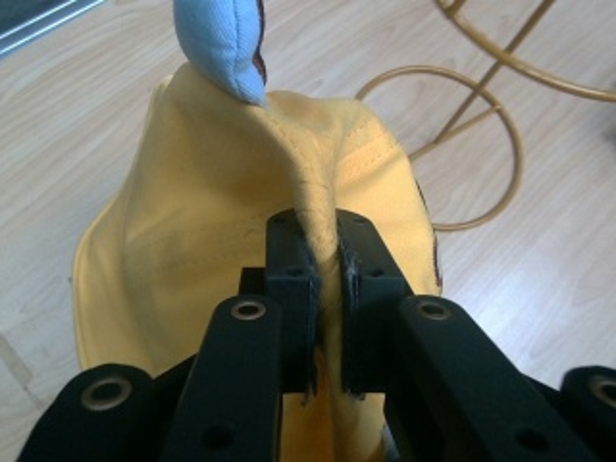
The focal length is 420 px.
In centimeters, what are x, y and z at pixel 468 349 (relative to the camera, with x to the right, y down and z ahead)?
(2.4, 1.8, 6.5)

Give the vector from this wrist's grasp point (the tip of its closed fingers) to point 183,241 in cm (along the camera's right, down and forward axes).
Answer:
(-5.0, -0.2, 4.4)

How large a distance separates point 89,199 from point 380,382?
1.007ft

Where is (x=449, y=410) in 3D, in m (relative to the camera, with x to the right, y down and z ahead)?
(0.018, 0.024, 0.056)

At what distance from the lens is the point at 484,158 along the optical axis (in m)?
0.379

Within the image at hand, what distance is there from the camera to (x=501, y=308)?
34.1 cm

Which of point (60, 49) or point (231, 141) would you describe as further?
point (60, 49)

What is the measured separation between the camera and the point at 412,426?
72mm

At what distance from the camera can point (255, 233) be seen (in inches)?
5.49

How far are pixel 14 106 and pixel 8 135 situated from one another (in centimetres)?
2.8

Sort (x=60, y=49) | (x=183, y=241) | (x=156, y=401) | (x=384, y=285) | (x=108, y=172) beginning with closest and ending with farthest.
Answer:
(x=156, y=401) → (x=384, y=285) → (x=183, y=241) → (x=108, y=172) → (x=60, y=49)

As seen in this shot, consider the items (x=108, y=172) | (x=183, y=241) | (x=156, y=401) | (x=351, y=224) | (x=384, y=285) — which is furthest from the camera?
(x=108, y=172)

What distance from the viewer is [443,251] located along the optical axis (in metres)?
0.349

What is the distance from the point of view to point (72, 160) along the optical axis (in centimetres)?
32.7

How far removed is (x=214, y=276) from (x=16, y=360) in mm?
229

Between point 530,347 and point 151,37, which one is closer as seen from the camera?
point 530,347

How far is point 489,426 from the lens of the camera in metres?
0.051

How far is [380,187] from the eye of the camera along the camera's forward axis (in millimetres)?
157

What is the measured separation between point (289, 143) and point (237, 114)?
2.3 cm

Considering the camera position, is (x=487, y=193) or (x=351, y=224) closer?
(x=351, y=224)

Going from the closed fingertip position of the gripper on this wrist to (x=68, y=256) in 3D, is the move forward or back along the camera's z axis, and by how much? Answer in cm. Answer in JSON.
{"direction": "forward", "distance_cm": 19.2}

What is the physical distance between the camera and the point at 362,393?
86 millimetres

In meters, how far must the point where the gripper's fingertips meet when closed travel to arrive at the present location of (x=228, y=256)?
0.044

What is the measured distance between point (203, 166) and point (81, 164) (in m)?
0.232

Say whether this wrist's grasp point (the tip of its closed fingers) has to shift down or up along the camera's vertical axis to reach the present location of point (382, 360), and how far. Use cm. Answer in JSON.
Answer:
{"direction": "down", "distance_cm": 1.9}

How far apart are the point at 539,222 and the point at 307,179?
13.16 inches

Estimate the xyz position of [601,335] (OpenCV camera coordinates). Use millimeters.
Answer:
(230, 83, 345)
